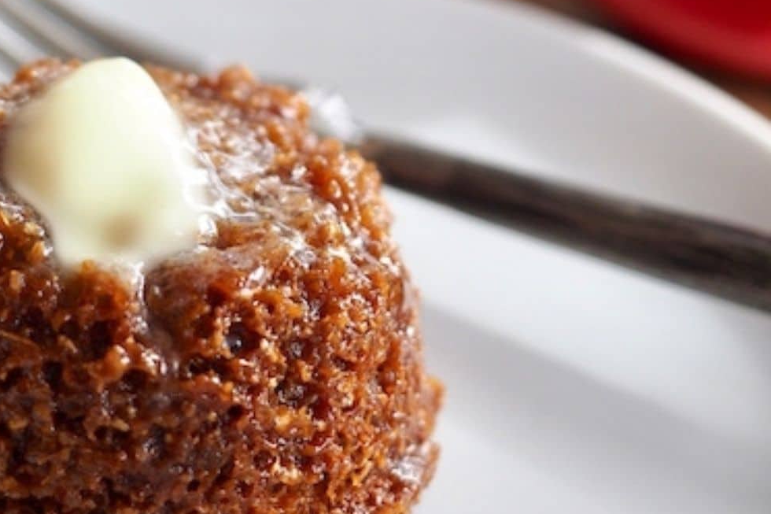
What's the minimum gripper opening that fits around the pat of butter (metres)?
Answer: Roughly 0.019 m.
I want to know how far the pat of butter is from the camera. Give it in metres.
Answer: Roughly 0.217 m.
